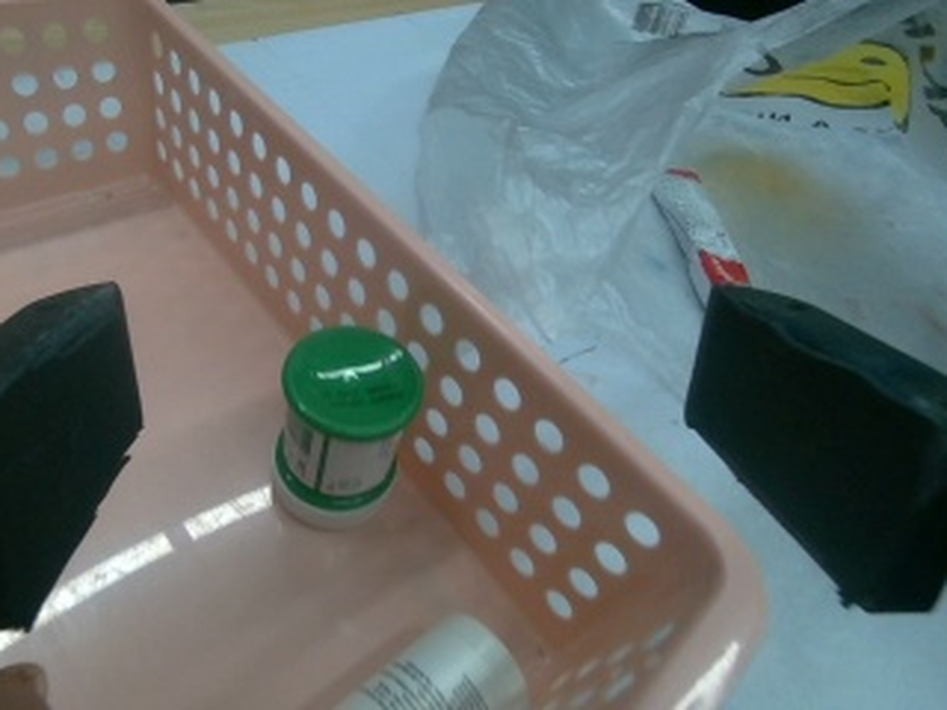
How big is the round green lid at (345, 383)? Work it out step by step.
Physical size ≈ 3.8 cm
Edge pixels: (282, 383), (421, 383)
Size in the image = 421 − 282 = 139 px
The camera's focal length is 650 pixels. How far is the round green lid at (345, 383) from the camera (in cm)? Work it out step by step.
Depth = focal length × physical size / size in the image = 650 × 3.8 / 139 = 17.8 cm
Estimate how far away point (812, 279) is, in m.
0.334
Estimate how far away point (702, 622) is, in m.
0.121
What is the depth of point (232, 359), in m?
0.241
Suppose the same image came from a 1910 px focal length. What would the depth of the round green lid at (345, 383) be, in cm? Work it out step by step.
Depth = focal length × physical size / size in the image = 1910 × 3.8 / 139 = 52.2 cm
